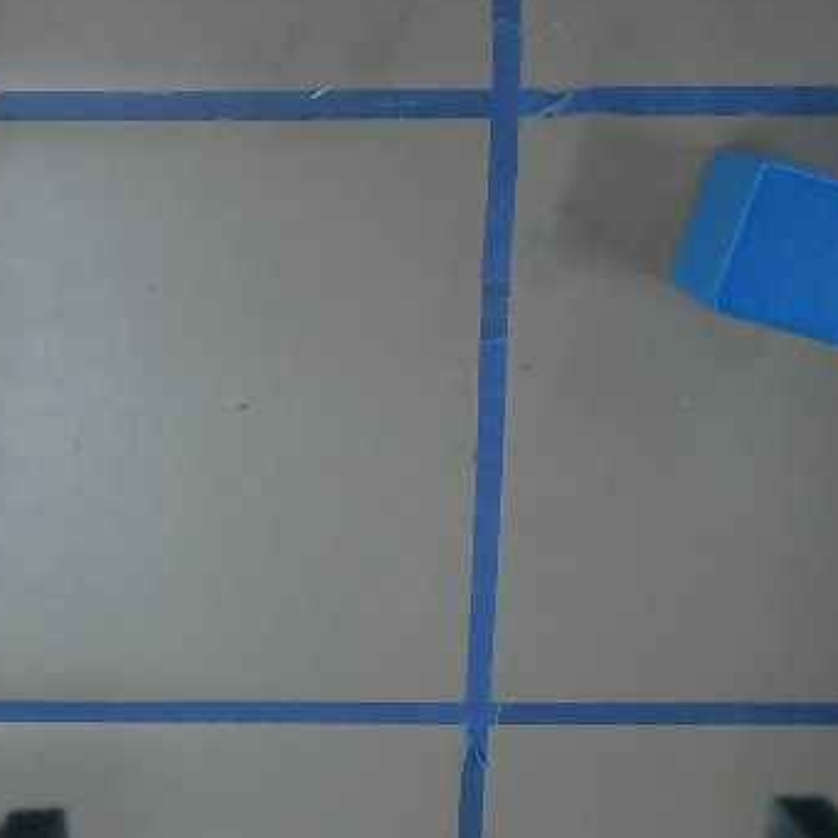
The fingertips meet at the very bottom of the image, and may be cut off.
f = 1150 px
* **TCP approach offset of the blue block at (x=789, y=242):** 20.9 cm
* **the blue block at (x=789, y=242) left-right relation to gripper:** right
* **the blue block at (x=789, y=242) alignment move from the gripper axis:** right: 13.2 cm, up: 8.9 cm
